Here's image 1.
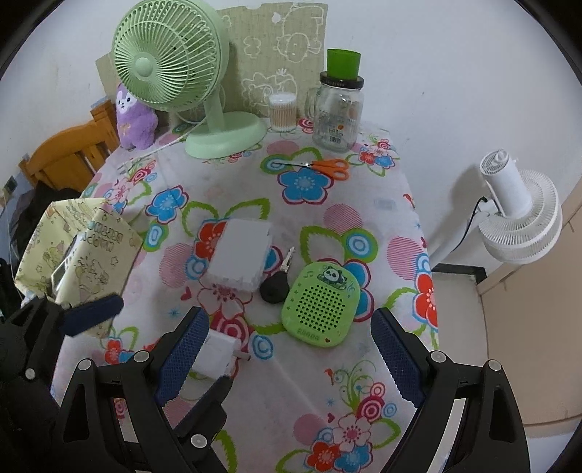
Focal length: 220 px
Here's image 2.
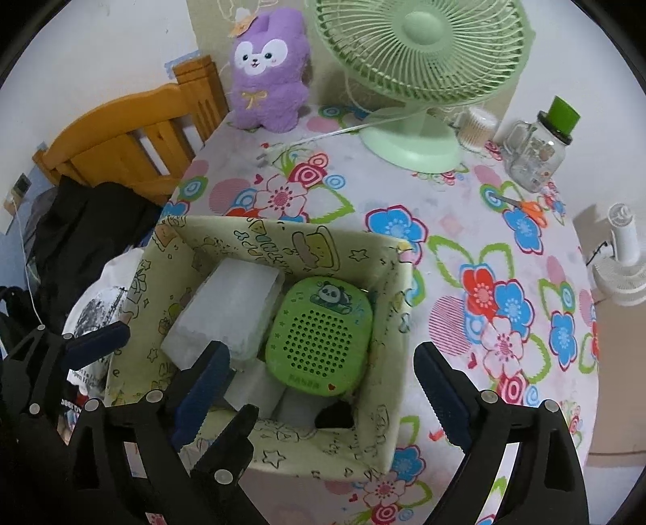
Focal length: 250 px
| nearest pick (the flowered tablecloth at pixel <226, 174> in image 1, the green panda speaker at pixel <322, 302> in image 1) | green panda speaker |
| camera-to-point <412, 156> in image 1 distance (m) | 0.496 |
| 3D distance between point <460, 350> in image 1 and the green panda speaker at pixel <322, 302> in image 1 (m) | 1.122 |
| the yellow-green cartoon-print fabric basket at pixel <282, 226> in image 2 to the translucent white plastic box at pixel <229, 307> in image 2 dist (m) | 0.067 |
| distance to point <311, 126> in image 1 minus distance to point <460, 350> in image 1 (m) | -0.374 |
